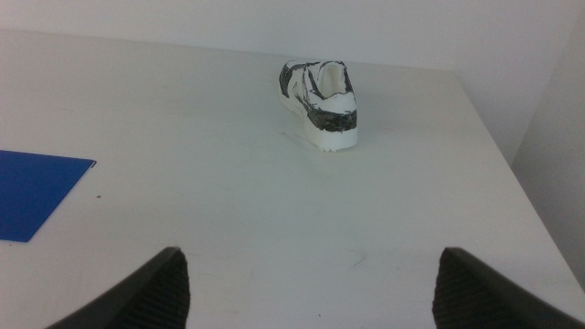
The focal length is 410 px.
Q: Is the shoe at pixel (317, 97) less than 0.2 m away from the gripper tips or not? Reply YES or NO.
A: NO
